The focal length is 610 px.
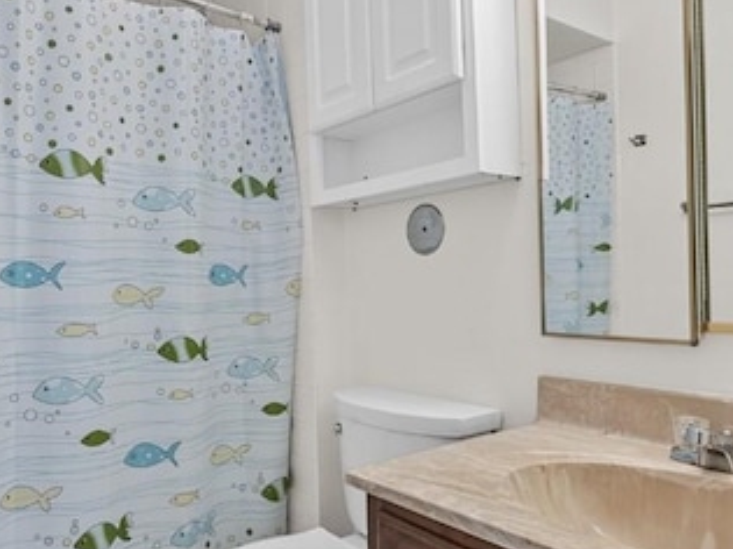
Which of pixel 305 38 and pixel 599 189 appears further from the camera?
pixel 305 38

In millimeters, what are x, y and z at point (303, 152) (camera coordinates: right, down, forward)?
(-209, -388, 1933)

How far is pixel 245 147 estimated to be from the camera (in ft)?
6.18

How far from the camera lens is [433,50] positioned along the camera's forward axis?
4.56 ft

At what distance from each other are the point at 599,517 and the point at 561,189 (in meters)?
0.67

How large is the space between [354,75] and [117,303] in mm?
884

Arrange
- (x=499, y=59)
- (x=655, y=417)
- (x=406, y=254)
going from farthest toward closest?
(x=406, y=254) → (x=499, y=59) → (x=655, y=417)

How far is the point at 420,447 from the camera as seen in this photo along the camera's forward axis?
1473 mm

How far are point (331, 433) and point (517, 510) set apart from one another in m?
1.10

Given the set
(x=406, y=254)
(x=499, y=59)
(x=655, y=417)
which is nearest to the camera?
(x=655, y=417)

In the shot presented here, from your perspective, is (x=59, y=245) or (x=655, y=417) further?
(x=59, y=245)

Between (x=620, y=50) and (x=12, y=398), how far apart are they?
1.58 meters

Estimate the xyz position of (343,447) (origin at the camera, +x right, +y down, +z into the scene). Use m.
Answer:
(-0.07, 0.47, 1.64)

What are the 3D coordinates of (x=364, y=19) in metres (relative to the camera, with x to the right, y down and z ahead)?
(-0.01, -0.65, 1.57)

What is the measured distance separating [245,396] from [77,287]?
23.9 inches

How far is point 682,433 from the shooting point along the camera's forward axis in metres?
1.09

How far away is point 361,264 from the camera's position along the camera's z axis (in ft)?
6.24

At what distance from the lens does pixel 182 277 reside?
1735 millimetres

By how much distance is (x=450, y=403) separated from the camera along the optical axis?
61.7 inches

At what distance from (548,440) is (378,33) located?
3.40 feet

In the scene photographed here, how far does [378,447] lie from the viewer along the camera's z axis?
1540mm

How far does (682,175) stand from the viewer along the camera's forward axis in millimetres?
1182

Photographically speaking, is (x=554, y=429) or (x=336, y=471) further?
(x=336, y=471)
